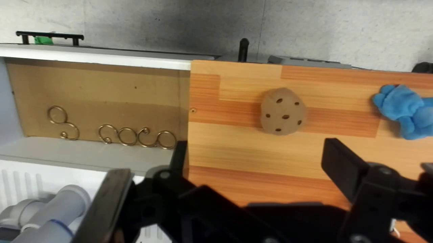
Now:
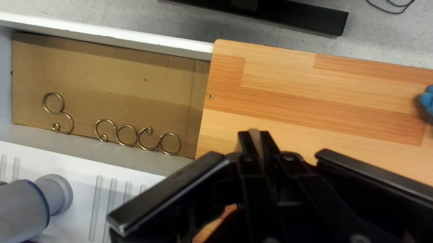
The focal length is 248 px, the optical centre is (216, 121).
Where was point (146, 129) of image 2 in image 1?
[144, 130]
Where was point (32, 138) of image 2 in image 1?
[46, 152]
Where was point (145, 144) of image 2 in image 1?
[144, 142]
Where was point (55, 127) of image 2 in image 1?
[63, 136]
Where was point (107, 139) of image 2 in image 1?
[110, 141]
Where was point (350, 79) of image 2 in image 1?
[313, 86]
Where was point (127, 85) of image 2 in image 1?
[119, 93]
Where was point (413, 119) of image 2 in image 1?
[368, 116]
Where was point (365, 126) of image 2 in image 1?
[328, 124]
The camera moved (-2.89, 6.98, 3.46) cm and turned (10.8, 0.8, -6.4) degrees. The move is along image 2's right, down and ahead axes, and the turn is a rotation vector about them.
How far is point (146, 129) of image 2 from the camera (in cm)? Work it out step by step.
Match in image 1: (144, 130)
Lens distortion: small
With the camera's turn undone = (144, 130) rotated by (-10.8, -0.8, 6.4) degrees = (135, 169)
Shift in y = 169 - 129 = 40 px
Pixels from centre = 169 - 121 = 48 px
Depth = (focal length * move down - pixels from centre * move ahead) / shift = (248 * 6.98 - 48 * 3.46) / 40 = (1731.04 - 166.08) / 40 = 1564.96 / 40 = 39.1 cm
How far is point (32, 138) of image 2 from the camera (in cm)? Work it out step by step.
Match in image 1: (46, 152)
Lens distortion: small
With the camera's turn undone = (46, 152) rotated by (-10.8, -0.8, 6.4) degrees = (30, 181)
Shift in y = 181 - 138 = 43 px
Pixels from centre = 181 - 121 = 60 px
Depth = (focal length * move down - pixels from centre * move ahead) / shift = (248 * 6.98 - 60 * 3.46) / 43 = (1731.04 - 207.6) / 43 = 1523.44 / 43 = 35.4 cm
